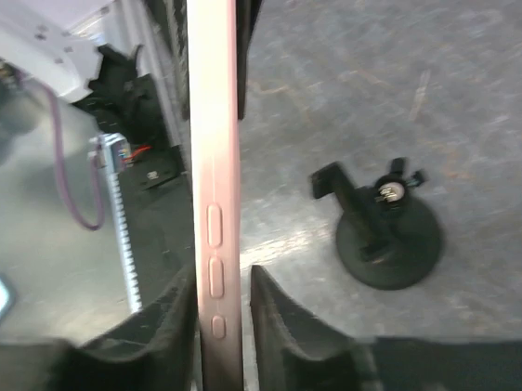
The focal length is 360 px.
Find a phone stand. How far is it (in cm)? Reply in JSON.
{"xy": [389, 232], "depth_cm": 23.5}
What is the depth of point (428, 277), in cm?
38.3
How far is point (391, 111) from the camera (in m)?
0.441
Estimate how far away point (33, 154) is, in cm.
65.7
